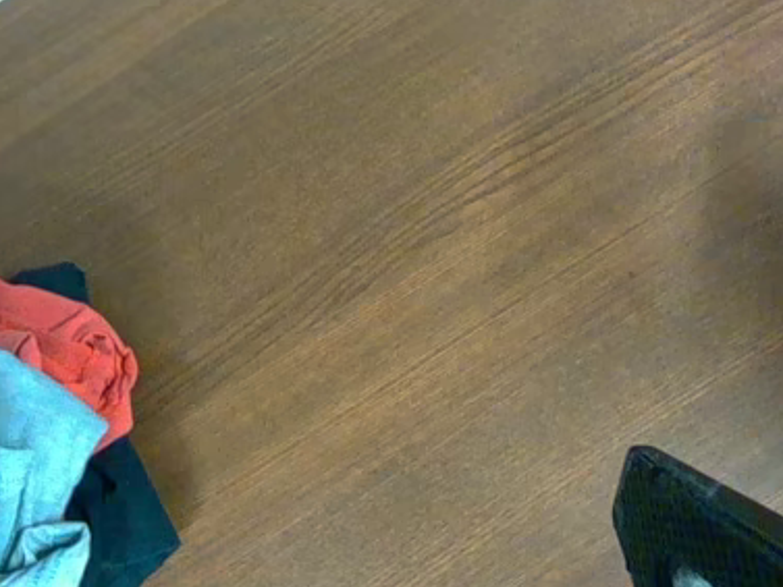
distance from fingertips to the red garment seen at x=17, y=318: 387 mm.
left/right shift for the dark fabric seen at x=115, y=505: Left: 105 mm.
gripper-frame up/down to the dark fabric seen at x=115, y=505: Down: 236 mm.
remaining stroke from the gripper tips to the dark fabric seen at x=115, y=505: 215 mm.
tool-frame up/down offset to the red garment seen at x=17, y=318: Down: 162 mm.
